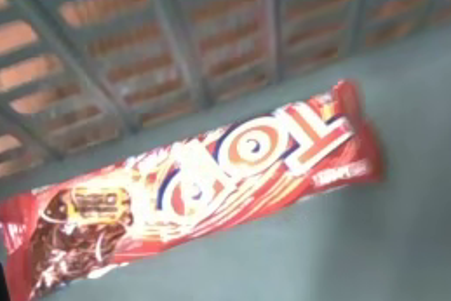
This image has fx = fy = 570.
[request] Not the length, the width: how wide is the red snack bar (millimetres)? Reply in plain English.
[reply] Something like 42 mm.
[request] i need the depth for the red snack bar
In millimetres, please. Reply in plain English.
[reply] It's 246 mm away.
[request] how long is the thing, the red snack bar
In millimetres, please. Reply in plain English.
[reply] I'd guess 174 mm.
